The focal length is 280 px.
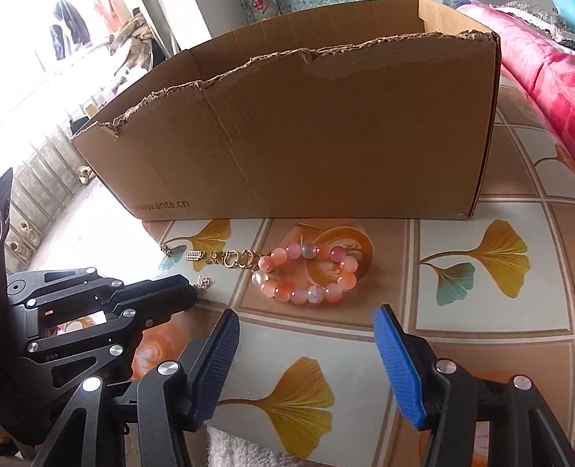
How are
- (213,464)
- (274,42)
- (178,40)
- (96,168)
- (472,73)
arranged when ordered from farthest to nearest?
(178,40) → (274,42) → (96,168) → (213,464) → (472,73)

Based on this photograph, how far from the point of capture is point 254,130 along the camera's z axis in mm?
137

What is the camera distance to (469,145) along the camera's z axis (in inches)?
4.24

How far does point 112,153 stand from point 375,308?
210 millimetres

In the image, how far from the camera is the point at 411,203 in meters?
0.150

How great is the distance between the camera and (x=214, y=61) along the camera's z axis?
1.021 feet

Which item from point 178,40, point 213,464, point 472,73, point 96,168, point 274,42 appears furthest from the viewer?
point 178,40

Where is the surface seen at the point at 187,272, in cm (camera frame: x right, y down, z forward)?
(-7.3, 2.7, 19.3)

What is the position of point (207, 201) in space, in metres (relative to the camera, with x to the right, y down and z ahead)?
(-0.059, -0.024, 0.200)

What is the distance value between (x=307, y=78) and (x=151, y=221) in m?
0.210

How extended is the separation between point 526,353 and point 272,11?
216.3 cm

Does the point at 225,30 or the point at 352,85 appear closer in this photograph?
the point at 352,85

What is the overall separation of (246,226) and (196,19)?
6.054ft

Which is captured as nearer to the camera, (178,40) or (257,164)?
(257,164)

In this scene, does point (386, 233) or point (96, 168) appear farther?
point (96, 168)

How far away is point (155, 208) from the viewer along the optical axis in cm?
22.9

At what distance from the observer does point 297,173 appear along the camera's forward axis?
15.6 cm

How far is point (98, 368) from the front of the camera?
9.0 centimetres

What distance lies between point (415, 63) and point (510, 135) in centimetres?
16.8

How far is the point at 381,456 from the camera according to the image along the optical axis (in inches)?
3.41

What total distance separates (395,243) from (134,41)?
224.5 cm

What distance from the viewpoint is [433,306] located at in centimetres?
12.3

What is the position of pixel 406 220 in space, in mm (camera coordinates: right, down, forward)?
(73, -9, 161)
